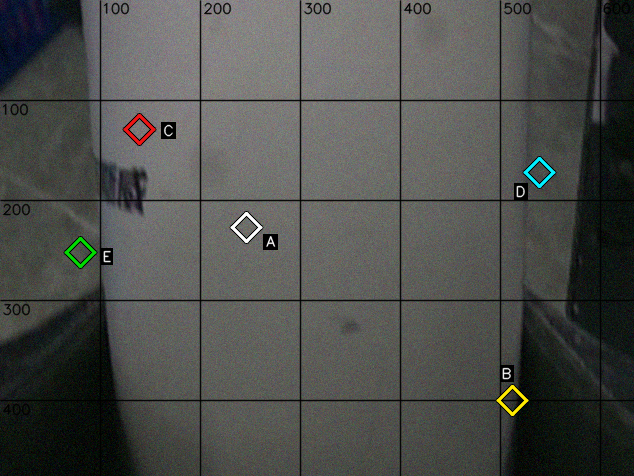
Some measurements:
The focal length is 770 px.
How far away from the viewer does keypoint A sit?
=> Keypoint A sits 87 millimetres from the camera.
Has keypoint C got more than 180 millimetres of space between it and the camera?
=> No.
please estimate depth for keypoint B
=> Keypoint B sits 109 millimetres from the camera.
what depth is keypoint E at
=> As far as I can tell, keypoint E is 500 millimetres from the camera.
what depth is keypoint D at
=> The camera sees keypoint D at a depth of 530 millimetres.
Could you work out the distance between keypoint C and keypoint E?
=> Measured in 3D, the distance from keypoint C to keypoint E is 430 millimetres.
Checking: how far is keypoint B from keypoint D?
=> Between keypoint B and keypoint D, the distance is 446 millimetres.
